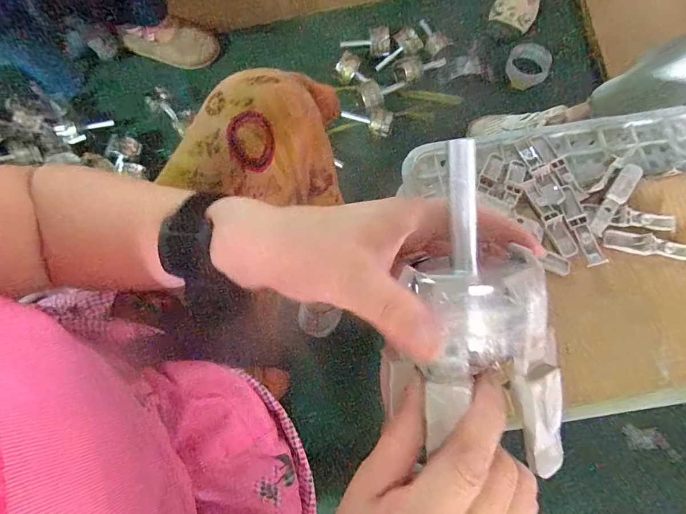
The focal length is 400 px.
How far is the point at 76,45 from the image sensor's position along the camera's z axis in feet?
2.912

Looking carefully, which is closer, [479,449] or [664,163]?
[479,449]

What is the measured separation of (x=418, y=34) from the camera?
0.854m

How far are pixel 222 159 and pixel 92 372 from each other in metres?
0.190

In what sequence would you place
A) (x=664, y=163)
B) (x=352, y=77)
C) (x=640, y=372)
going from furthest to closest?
(x=352, y=77) > (x=664, y=163) > (x=640, y=372)

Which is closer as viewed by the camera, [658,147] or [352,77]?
[658,147]

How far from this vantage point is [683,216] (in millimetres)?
463

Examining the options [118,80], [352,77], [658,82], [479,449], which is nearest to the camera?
[479,449]

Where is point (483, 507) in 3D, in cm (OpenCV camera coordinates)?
(5.6, 10.0, 15.9)

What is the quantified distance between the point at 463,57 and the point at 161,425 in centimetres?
91.2

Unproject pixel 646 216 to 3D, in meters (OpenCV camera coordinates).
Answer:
(0.348, -0.047, 0.458)

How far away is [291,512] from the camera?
1.014 ft

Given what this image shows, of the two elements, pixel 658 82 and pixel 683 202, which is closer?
pixel 683 202

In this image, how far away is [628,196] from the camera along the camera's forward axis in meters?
0.462

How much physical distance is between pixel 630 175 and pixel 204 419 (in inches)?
20.59

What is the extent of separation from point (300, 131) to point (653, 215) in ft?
1.354

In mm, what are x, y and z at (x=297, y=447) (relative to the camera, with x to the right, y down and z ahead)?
(-43, 180, 378)

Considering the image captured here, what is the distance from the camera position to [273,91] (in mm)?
338

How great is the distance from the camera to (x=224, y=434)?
0.322m

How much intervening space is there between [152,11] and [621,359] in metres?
1.061

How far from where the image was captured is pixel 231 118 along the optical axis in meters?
0.336

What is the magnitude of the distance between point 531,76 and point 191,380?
2.999 ft

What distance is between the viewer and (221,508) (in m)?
0.282
